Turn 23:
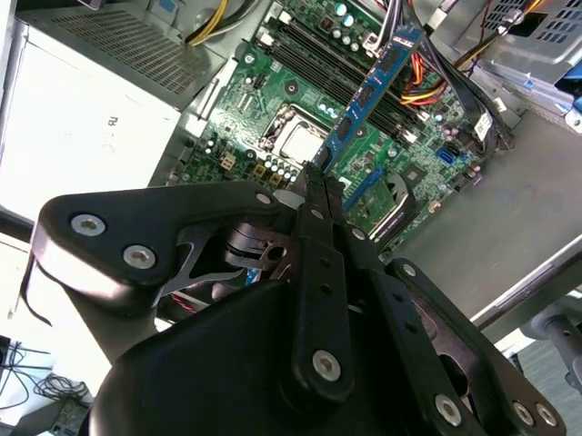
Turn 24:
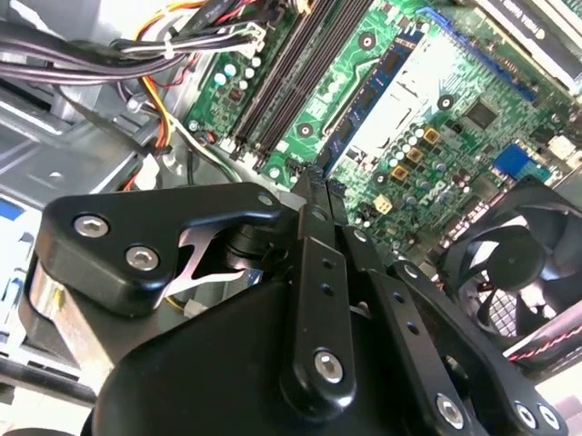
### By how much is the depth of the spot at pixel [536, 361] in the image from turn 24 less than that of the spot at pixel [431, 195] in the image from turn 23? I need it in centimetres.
17.5 cm

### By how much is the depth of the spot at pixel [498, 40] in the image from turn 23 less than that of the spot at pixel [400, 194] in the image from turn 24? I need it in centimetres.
6.1 cm

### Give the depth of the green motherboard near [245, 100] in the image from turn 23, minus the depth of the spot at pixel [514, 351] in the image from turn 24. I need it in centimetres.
12.6 cm

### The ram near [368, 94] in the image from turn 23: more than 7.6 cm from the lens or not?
yes

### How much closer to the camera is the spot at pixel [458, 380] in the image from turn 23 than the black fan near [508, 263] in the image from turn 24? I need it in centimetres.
12.8 cm

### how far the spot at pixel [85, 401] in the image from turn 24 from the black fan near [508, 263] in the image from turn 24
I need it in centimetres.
around 26.2 cm

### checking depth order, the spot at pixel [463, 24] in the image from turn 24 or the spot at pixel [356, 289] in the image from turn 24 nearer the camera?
the spot at pixel [356, 289] in the image from turn 24

